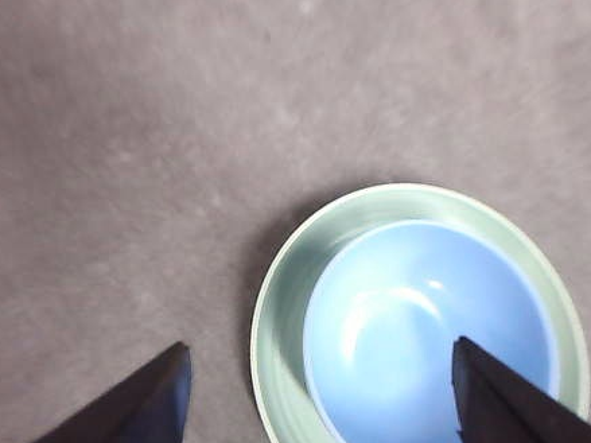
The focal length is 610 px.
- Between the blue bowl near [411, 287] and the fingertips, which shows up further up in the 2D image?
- the blue bowl near [411, 287]
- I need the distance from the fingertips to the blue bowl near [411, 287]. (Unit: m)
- 0.256m
